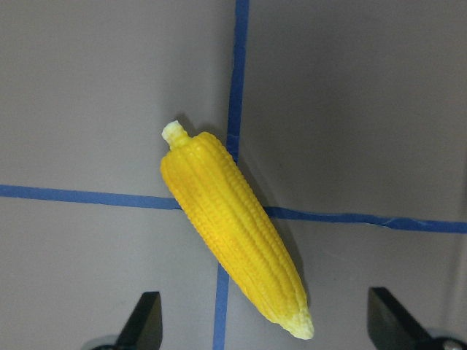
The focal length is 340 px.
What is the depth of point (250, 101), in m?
0.263
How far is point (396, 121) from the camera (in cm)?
26.6
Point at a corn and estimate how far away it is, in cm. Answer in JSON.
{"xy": [203, 178], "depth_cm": 22.4}
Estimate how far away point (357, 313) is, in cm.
29.7
